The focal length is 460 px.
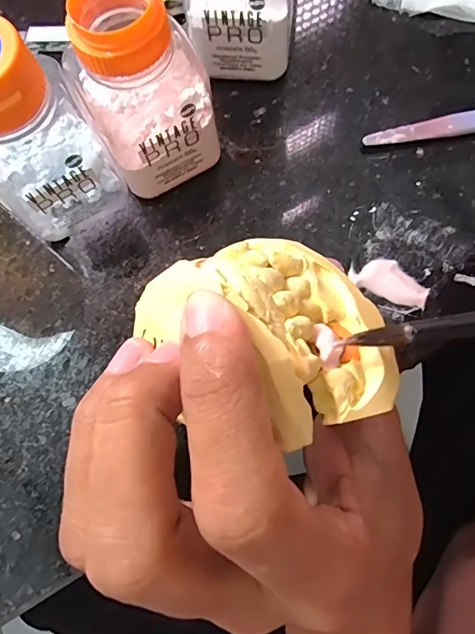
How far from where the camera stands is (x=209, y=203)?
0.615ft

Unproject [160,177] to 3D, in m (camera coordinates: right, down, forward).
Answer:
(-0.030, -0.054, 0.177)

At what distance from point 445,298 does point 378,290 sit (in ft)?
0.08

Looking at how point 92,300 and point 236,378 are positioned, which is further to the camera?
point 92,300

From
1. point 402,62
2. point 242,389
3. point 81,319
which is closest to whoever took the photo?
point 242,389

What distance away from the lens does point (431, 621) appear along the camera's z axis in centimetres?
32.9

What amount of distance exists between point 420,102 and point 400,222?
5.8 cm

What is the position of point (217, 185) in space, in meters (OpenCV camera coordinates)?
(-0.008, -0.055, 0.190)

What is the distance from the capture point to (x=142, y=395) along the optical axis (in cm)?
9.1

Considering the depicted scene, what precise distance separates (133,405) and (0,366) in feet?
0.36

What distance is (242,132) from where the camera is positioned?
0.640 ft

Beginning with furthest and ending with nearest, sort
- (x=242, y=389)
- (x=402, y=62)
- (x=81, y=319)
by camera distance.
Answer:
1. (x=402, y=62)
2. (x=81, y=319)
3. (x=242, y=389)

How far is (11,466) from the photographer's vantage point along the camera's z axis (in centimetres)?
16.4

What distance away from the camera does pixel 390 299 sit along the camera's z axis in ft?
0.56

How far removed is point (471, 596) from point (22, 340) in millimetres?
335

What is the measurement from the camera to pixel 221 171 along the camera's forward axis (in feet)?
0.63

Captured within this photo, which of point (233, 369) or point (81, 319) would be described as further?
point (81, 319)

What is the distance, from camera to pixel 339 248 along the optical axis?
0.18 m

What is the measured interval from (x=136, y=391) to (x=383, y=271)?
11.6 cm

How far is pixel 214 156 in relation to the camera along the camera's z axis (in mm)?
185

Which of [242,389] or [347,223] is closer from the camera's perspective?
[242,389]

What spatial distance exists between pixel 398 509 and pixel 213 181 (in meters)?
0.14

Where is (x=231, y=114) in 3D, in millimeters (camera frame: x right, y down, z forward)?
(-3, -89, 198)
